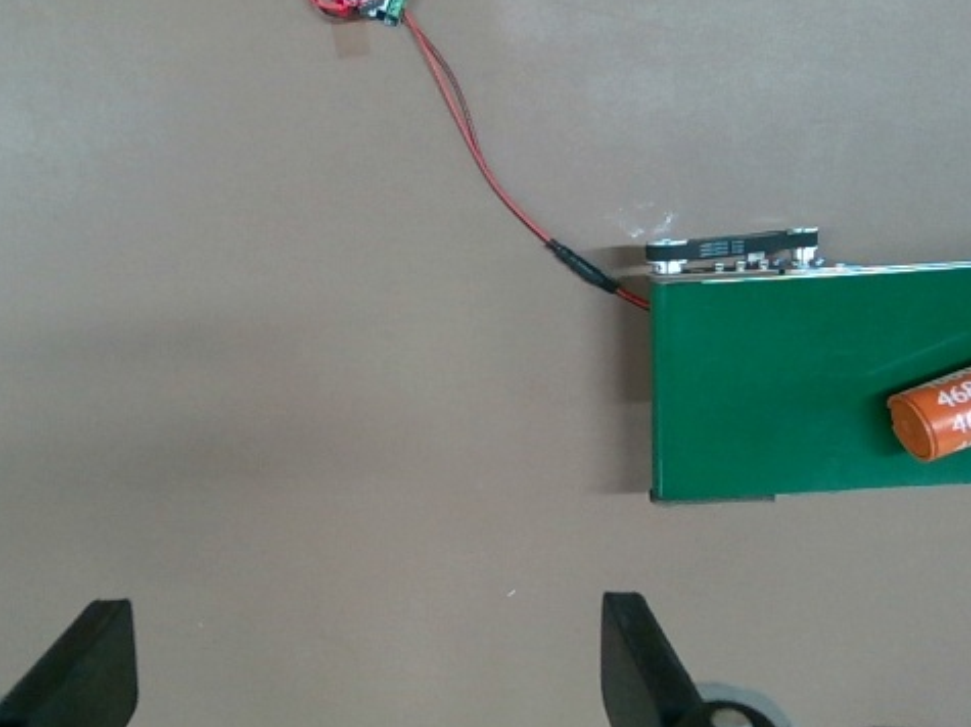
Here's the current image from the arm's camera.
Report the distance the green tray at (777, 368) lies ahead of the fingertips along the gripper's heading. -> 13.9 in
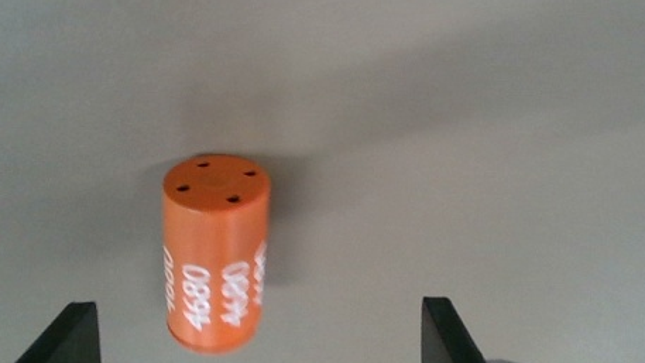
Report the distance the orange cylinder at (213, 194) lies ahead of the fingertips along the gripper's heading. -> 2.5 in
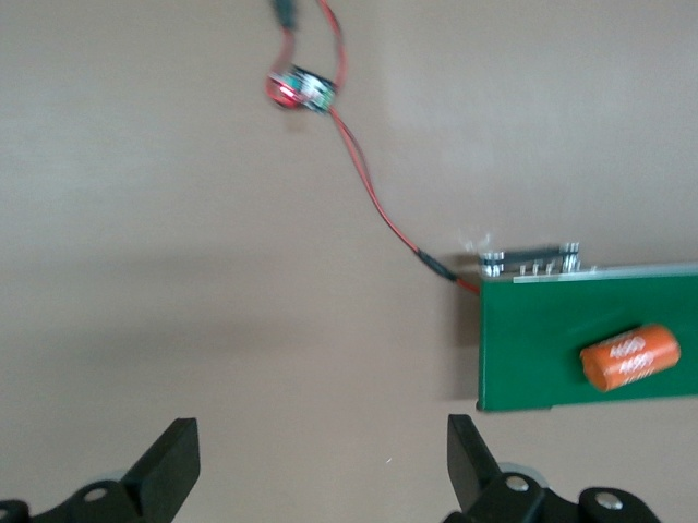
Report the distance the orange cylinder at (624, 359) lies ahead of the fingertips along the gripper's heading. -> 10.4 in
